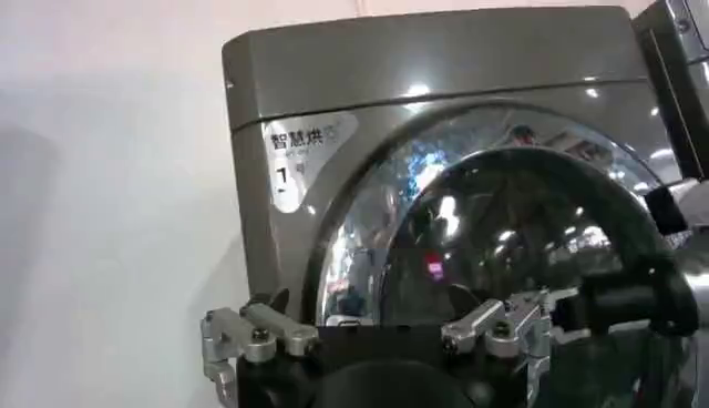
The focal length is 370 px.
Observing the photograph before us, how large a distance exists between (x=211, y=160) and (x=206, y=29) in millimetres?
400

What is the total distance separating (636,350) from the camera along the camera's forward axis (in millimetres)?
468

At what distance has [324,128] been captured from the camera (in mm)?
475

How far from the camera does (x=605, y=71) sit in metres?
0.542

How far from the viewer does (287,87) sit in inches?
19.02

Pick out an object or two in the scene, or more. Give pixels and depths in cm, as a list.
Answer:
- door (510, 222): 48.9 cm

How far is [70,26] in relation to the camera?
1034 mm

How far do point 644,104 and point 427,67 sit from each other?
0.338 m

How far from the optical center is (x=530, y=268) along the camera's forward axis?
476mm

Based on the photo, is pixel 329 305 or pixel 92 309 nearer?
pixel 329 305

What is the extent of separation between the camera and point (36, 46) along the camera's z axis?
3.331 ft

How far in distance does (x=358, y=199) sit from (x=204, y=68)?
86.8cm

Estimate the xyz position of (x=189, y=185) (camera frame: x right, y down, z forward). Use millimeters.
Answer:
(-464, -65, 1023)

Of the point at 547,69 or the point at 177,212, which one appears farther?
the point at 177,212

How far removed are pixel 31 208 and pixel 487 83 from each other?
1148 millimetres

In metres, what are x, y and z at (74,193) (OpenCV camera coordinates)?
(-0.758, -0.041, 0.978)

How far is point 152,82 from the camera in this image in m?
1.044
